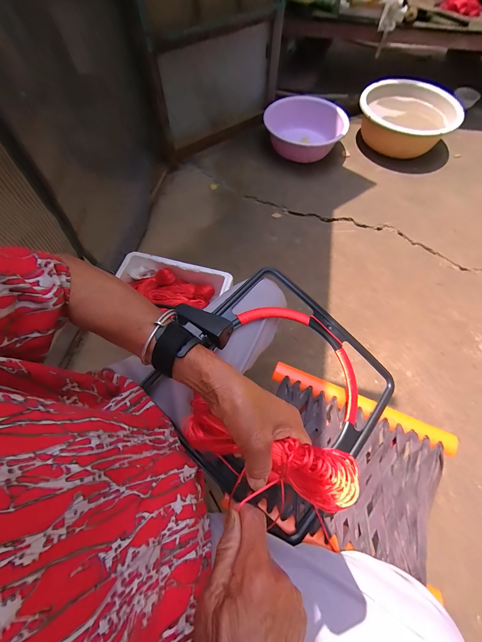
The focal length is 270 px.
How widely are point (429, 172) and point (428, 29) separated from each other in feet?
2.285

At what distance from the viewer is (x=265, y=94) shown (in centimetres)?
121.8

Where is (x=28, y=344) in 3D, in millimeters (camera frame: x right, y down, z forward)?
(-198, 22, 248)

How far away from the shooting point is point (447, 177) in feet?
3.945

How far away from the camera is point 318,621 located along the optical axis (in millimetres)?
287

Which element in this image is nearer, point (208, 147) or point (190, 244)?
point (190, 244)

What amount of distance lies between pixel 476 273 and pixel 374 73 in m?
1.188

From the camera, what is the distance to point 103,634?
180 millimetres

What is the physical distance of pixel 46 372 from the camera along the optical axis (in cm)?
26.1

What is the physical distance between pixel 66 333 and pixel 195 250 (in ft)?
1.892

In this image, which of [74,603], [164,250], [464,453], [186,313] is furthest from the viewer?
[164,250]

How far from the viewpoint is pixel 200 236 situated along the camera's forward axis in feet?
3.756

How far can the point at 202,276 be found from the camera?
32.82 inches

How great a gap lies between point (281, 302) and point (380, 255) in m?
0.686

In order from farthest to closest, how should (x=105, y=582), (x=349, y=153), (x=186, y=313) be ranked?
(x=349, y=153) → (x=186, y=313) → (x=105, y=582)

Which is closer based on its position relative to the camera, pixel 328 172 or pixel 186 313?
pixel 186 313

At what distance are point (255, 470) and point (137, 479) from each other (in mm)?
126

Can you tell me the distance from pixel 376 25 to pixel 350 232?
1.032 meters

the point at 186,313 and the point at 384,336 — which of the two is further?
the point at 384,336

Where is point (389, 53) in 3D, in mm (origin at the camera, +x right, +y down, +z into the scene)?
(740, -1331, 1324)

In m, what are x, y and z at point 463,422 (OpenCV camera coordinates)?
(0.643, 0.295, 0.769)

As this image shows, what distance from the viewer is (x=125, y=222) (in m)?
1.048

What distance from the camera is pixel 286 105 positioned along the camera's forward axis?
122.3cm
